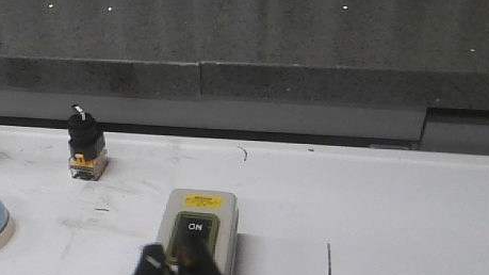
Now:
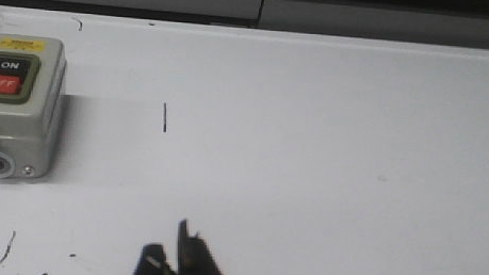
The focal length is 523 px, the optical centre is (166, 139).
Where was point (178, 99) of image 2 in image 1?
[341, 238]
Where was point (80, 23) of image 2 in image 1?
[245, 153]
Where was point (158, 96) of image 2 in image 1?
[321, 234]
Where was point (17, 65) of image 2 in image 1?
[201, 226]
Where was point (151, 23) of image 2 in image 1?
[311, 149]
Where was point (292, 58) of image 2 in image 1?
[460, 186]
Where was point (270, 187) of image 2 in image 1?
out of view
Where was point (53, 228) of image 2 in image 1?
out of view
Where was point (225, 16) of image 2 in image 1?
[385, 138]
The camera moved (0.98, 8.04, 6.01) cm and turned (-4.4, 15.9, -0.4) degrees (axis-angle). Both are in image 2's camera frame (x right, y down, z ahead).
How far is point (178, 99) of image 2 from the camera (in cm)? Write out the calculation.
Same point in image 1: (341, 238)
Lens distortion: small
With the camera's turn undone = (341, 238) rotated by (4.4, -15.9, 0.4) degrees = (188, 193)
Shift in y = 193 - 99 = 94 px
Pixels from centre = 193 - 139 = 54 px
Depth = (focal length · move down - pixels from centre · move ahead) / shift = (523 · 8.04 - 54 · 6.01) / 94 = (4204.92 - 324.54) / 94 = 3880.38 / 94 = 41.3 cm
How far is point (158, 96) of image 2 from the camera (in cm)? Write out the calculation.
Same point in image 1: (321, 234)
Lens distortion: small
With the camera's turn undone = (321, 234) rotated by (4.4, -15.9, 0.4) degrees = (170, 190)
Shift in y = 190 - 96 = 94 px
Pixels from centre = 190 - 139 = 51 px
Depth = (focal length · move down - pixels from centre · move ahead) / shift = (523 · 8.04 - 51 · 6.01) / 94 = (4204.92 - 306.51) / 94 = 3898.41 / 94 = 41.5 cm
